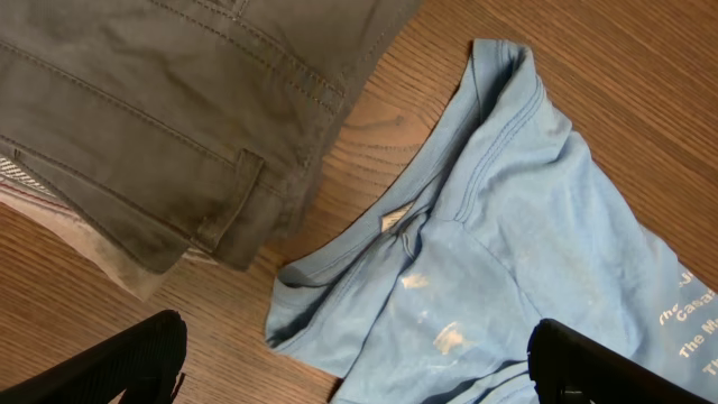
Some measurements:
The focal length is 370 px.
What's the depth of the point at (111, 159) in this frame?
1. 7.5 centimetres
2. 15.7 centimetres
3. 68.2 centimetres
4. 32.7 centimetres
2
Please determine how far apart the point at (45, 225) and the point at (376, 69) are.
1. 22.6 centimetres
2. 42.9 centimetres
1
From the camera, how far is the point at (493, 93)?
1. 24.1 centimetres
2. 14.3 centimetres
1
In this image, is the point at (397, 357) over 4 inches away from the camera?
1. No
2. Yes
2
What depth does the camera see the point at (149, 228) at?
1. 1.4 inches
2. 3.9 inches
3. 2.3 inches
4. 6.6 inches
4
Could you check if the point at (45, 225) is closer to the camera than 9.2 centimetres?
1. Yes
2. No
2
